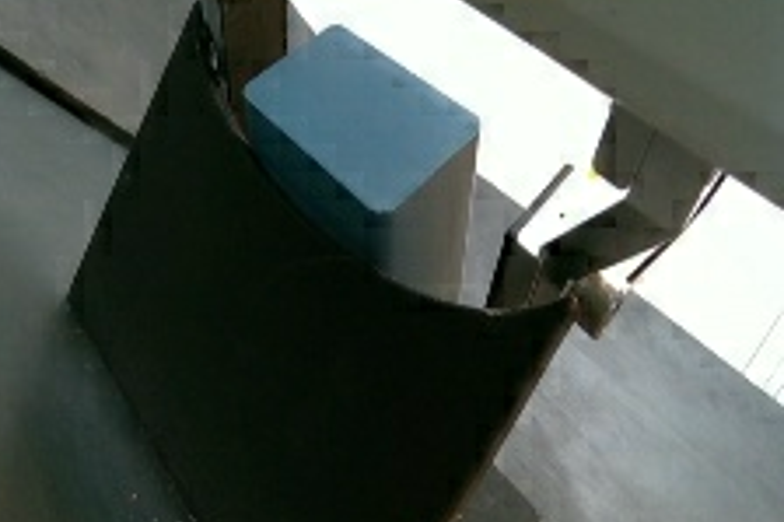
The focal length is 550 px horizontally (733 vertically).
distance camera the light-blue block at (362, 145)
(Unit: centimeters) 11.7 centimeters
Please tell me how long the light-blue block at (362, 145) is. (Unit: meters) 0.057 meters
